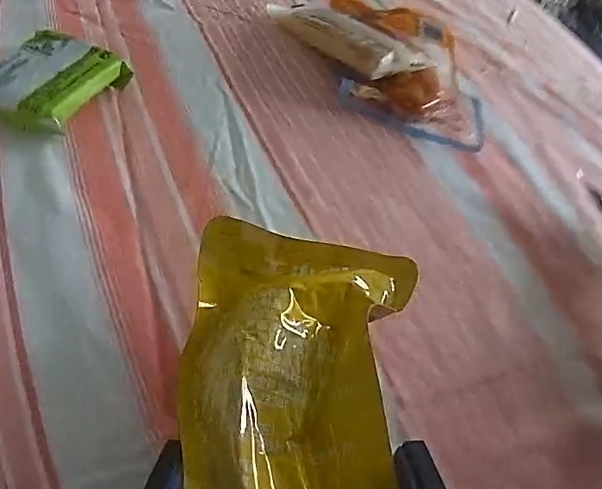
So how far is the orange snack bag located at column 418, row 92 from the spot at pixel column 468, row 224?
3.1 inches.
How far is the spot at pixel column 1, row 214 from where the picture was taken?
6.2 inches.
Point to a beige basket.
Not found.
Give a pixel on the green snack bar, and its distance along the optical axis in inches.
column 41, row 81, 7.3 inches
Tell me whether the spot at pixel column 69, row 192 is closer to the camera than the spot at pixel column 487, row 34.
Yes.
